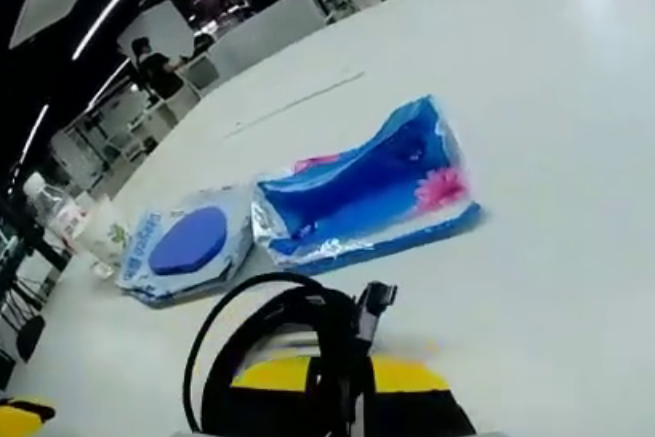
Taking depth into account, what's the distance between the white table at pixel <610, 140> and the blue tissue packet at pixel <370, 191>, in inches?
6.1 in
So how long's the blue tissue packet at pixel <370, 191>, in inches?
5.3 in
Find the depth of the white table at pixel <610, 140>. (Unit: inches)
5.8 in
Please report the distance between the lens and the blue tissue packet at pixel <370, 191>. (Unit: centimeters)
20.8 cm
